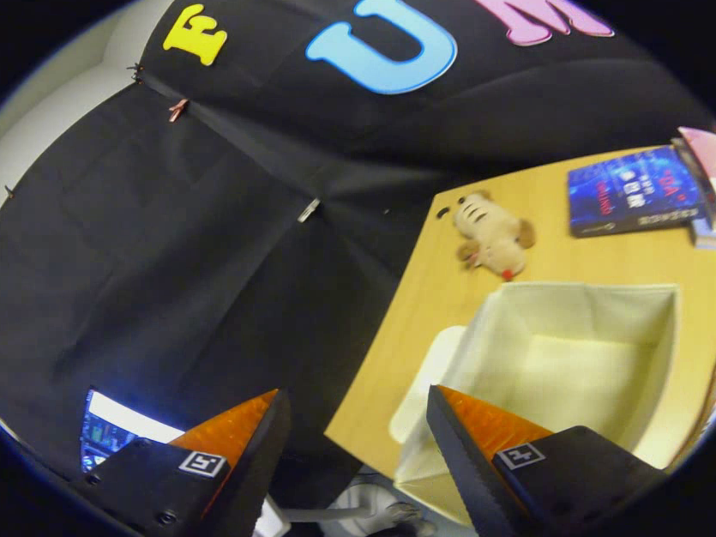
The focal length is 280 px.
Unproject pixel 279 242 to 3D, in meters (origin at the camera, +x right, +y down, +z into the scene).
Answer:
(-0.260, -0.100, 0.900)

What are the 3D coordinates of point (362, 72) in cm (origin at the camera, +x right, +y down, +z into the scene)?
(1.1, -56.9, 54.3)

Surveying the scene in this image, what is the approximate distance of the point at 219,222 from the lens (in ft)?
2.62

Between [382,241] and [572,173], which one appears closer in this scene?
[572,173]

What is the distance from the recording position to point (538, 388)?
0.919ft

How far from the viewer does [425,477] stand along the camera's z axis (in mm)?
203

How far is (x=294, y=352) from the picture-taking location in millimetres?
867

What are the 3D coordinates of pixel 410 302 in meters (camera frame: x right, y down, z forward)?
(0.125, 0.092, 0.659)

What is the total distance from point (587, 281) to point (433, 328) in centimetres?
31.6

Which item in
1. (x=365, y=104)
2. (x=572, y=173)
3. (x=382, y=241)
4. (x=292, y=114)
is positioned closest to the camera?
(x=572, y=173)

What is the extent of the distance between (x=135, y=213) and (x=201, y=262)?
29.5 centimetres

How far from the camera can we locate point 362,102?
63.9cm

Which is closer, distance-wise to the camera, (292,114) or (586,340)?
(586,340)

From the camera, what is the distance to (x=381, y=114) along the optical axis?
0.66 metres

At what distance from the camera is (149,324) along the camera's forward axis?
63.9cm

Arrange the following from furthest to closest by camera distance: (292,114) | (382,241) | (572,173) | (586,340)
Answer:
1. (382,241)
2. (292,114)
3. (572,173)
4. (586,340)

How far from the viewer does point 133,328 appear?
0.61 meters

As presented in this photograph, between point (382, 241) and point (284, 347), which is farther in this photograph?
point (382, 241)

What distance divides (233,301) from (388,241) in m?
0.60

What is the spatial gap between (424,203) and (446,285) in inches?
17.83

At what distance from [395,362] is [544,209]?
0.48m

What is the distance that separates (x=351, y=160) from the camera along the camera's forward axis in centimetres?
87.3

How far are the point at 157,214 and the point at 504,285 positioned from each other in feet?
2.96
